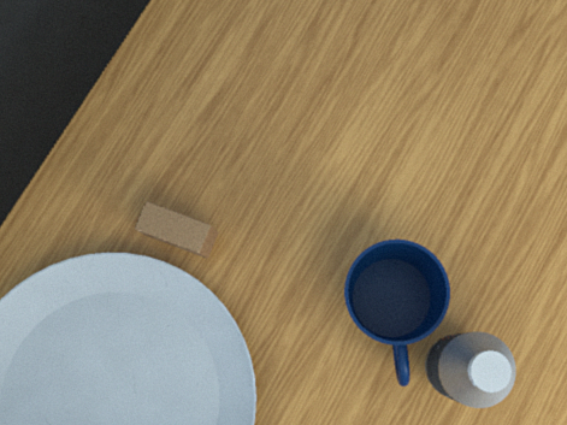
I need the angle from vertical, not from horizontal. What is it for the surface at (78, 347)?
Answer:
90 degrees
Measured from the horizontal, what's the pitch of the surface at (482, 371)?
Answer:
0 degrees
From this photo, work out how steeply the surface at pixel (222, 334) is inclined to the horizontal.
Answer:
24 degrees
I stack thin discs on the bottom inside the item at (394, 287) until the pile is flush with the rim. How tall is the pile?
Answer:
0.075 m
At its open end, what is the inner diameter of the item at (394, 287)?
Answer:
0.086 m
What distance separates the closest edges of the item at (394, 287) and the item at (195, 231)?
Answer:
0.138 m
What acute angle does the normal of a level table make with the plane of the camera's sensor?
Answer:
78 degrees
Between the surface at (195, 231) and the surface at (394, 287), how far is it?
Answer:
0.197 m
